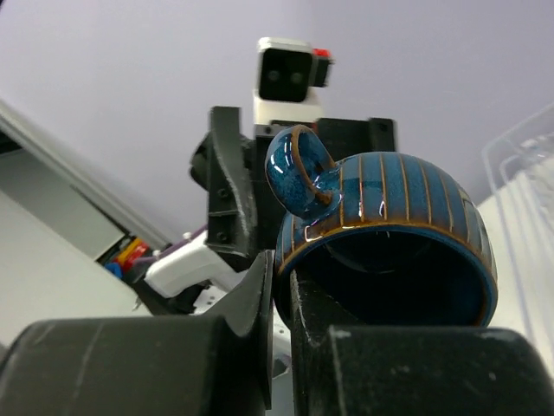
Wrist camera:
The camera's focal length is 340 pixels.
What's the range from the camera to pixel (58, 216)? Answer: Pixel (58, 216) sits about 3046 millimetres away.
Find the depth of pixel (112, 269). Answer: About 2960 millimetres.
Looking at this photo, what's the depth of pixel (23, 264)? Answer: About 2625 millimetres.
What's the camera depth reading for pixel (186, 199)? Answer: Depth: 761 millimetres.
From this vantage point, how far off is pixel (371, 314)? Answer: The camera is 152 millimetres from pixel (371, 314).
